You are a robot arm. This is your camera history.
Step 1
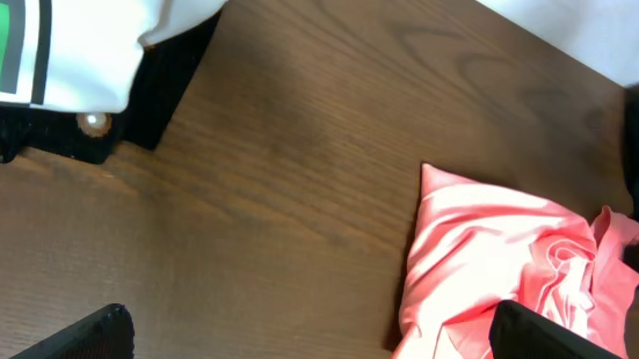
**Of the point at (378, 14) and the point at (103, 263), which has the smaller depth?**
the point at (103, 263)

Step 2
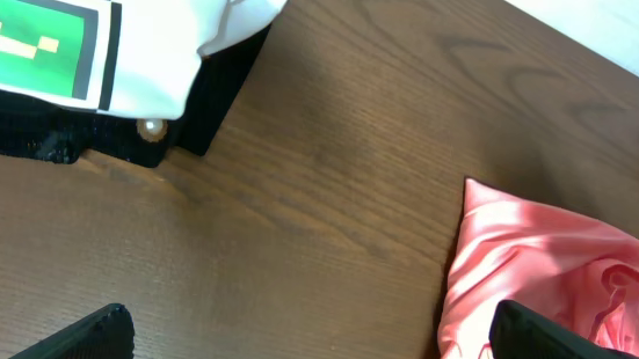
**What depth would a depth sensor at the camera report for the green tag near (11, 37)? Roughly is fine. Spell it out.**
eight inches

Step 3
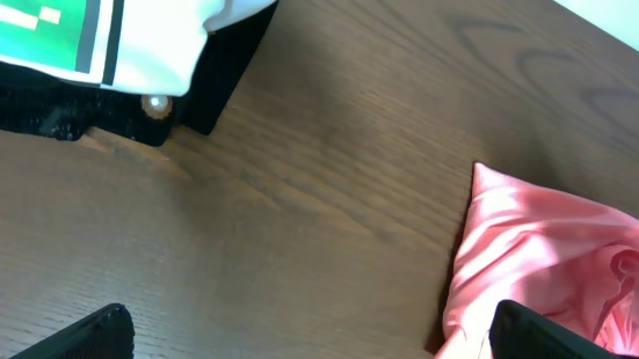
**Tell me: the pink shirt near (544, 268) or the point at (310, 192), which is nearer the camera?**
the point at (310, 192)

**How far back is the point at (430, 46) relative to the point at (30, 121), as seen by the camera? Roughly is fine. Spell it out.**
seven inches

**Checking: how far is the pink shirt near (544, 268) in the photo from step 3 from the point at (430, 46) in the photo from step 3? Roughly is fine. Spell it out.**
ten inches

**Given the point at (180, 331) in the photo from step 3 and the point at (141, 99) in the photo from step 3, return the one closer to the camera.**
the point at (141, 99) in the photo from step 3

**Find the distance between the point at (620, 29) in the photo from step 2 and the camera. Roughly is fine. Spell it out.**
nineteen inches

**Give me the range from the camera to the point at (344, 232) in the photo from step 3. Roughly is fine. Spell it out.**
thirteen inches

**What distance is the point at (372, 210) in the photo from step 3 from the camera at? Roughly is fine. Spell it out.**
thirteen inches

